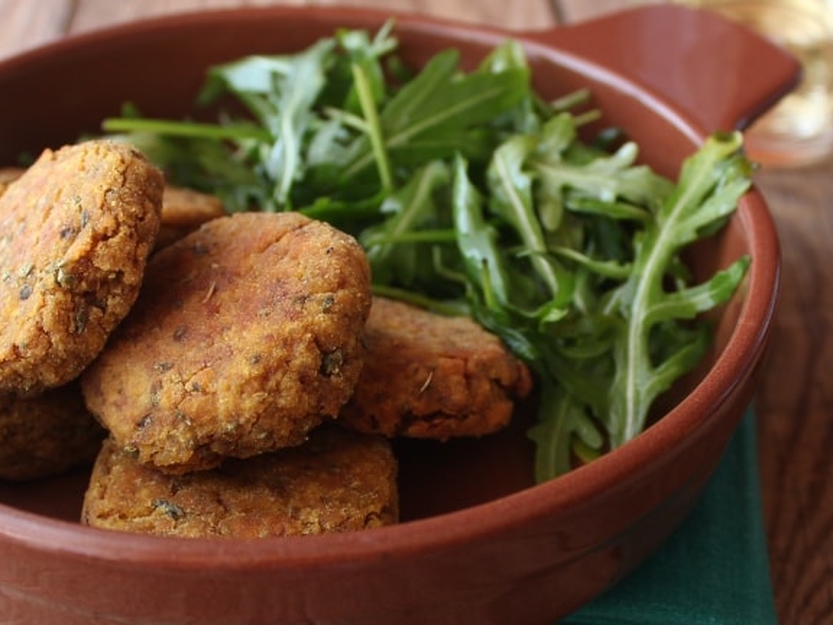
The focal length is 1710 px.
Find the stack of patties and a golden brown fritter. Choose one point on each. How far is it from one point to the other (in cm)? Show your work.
Stack of patties: at (178, 355), depth ~ 34.4 cm
Golden brown fritter: at (252, 491), depth ~ 34.5 cm
Difference in the image plane ~ 3.1 cm
Depth difference = 34.5 - 34.4 = 0.1 cm
Straight-line distance = sqrt(difference in the image plane**2 + depth difference**2) = sqrt(3.1**2 + 0.1**2) = 3.1 cm
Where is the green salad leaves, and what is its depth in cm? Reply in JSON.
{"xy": [477, 210], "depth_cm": 41.2}
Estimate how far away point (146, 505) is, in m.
0.342
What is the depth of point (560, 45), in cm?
46.0
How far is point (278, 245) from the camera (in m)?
0.356
